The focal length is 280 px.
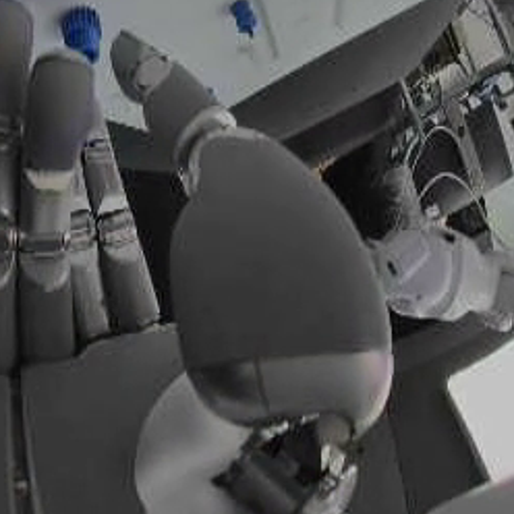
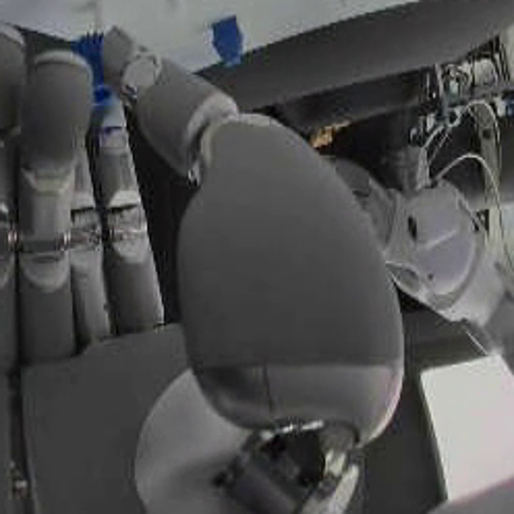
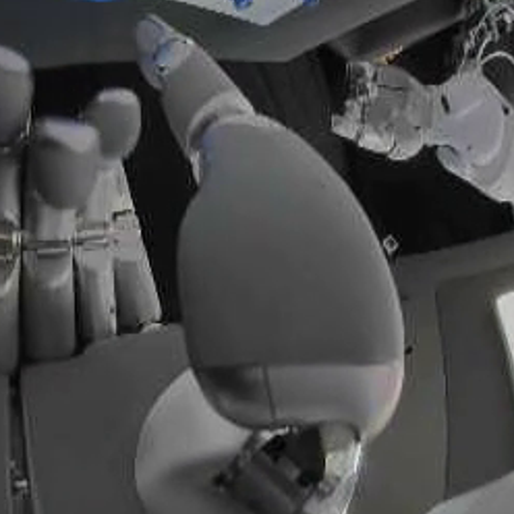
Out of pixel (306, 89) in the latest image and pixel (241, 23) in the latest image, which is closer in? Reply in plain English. Pretty sure it's pixel (241, 23) in the latest image.
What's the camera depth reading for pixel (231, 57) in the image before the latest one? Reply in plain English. Pixel (231, 57) in the image before the latest one sits about 16.5 centimetres away.
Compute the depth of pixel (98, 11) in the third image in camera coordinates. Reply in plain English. Somewhere near 14.1 centimetres.
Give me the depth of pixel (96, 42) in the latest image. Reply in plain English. Depth: 17.9 centimetres.
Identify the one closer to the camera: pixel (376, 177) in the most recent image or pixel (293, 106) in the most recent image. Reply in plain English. Pixel (293, 106) in the most recent image sits closer.
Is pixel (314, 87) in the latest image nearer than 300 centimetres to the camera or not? Yes
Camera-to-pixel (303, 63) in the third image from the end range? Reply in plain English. That's 28.4 centimetres.
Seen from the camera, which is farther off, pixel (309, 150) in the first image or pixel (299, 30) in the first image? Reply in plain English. Pixel (309, 150) in the first image is the more distant one.
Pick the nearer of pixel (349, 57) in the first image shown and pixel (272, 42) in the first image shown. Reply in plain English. Pixel (272, 42) in the first image shown.
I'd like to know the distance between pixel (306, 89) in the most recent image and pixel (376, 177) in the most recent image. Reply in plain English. roughly 149.5 centimetres
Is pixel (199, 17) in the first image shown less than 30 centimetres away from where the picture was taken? Yes
